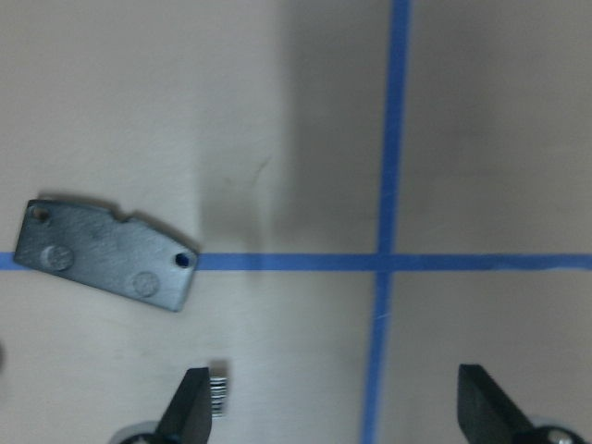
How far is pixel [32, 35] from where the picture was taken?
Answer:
approximately 205 mm
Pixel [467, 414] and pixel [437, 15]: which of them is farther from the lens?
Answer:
pixel [437, 15]
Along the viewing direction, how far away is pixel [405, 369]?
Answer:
approximately 254 mm
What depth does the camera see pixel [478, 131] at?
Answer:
approximately 227 mm
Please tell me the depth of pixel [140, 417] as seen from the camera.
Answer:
approximately 250 mm
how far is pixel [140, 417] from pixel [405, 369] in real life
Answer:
approximately 158 mm
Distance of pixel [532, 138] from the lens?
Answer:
approximately 230 mm
